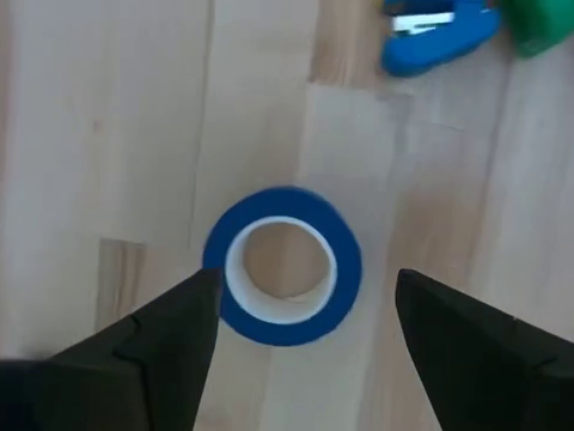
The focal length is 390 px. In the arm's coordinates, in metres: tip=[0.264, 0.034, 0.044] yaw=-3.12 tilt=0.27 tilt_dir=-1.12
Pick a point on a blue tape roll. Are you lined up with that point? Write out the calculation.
Blue tape roll: at (282, 266)
Going straight down, the gripper lands at: (313, 244)
Offset right in the picture ≈ -0.014 m
Offset up in the picture ≈ -0.011 m
Picture right, in the arm's axes = (cos(yaw), sin(yaw)) = (cos(-3.12), sin(-3.12)) = (-1.000, -0.022)
Picture up, in the arm's axes = (-sin(yaw), cos(yaw)) = (0.022, -1.000)
Move = offset right · picture right + offset up · picture up = -0.014 · (-1.000, -0.022) + (-0.011) · (0.022, -1.000) = (0.014, 0.011) m
Target = tip + move = (0.264, 0.034) + (0.014, 0.011) = (0.278, 0.045) m
Distance to move = √(0.014² + 0.011²) = 0.018 m
Lined up (within 0.02 m)? 0.018 < 0.02, so yes
